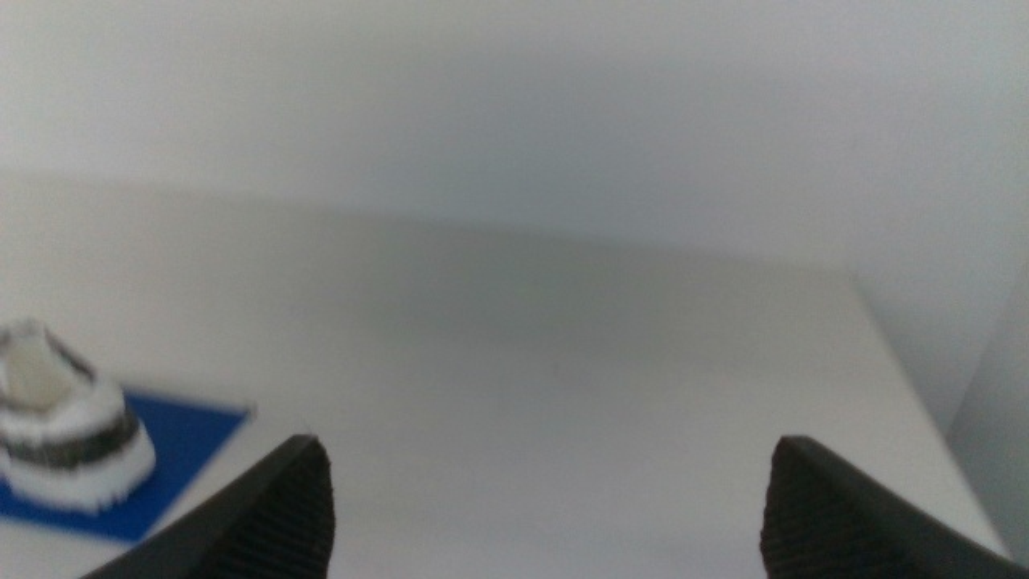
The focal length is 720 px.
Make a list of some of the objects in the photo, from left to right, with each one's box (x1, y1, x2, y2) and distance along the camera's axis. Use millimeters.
- blue mat: [0, 389, 248, 542]; 387 mm
- white and black shoe: [0, 320, 156, 513]; 325 mm

